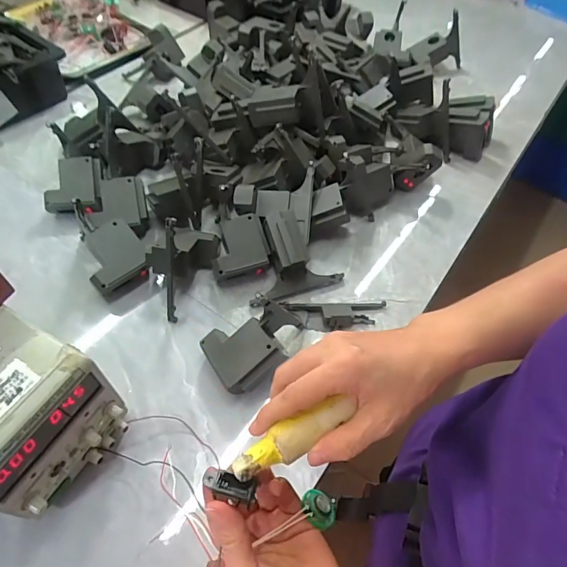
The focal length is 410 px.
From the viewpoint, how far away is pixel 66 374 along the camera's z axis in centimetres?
33.8

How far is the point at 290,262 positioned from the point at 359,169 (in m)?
0.197

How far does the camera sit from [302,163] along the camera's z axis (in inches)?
24.69

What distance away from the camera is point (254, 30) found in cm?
88.1

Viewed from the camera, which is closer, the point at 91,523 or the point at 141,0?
the point at 91,523

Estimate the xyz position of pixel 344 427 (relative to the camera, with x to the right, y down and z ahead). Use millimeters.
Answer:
(38, 92, 261)

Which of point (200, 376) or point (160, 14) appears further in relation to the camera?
point (160, 14)

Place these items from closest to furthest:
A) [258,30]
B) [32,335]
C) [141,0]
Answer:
1. [32,335]
2. [258,30]
3. [141,0]

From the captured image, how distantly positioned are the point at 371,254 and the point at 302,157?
183 mm

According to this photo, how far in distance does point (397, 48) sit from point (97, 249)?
29.38 inches

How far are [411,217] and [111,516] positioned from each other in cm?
58.1

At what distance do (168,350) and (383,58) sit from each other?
2.354 feet

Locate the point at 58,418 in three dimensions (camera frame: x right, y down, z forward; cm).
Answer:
(-19.3, 11.6, 35.1)

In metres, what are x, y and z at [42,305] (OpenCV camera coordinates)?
(-0.323, 0.030, 0.551)

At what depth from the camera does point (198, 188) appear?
612 mm

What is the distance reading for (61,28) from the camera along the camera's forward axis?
1.029m

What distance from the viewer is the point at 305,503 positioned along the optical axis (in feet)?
0.991

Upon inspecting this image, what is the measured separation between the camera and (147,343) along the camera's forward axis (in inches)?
20.58

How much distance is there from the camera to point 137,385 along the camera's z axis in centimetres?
49.2

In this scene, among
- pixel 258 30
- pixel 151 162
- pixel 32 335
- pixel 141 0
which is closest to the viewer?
pixel 32 335

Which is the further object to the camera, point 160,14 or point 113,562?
point 160,14

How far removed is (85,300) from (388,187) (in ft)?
1.602

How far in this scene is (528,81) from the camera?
0.915 metres
